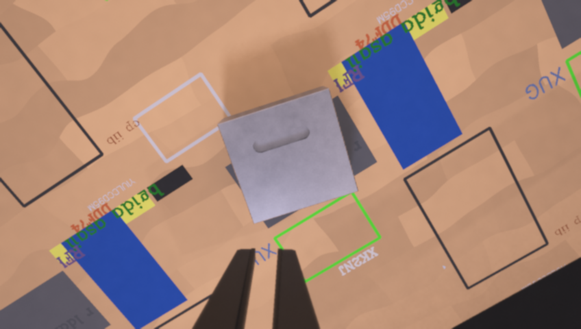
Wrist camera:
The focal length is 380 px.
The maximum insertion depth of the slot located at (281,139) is 0.003 meters.
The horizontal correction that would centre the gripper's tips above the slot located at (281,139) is 0.022 meters.
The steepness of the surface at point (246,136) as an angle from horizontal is 0°.
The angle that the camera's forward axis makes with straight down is 14°.
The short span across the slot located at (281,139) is 0.008 meters.
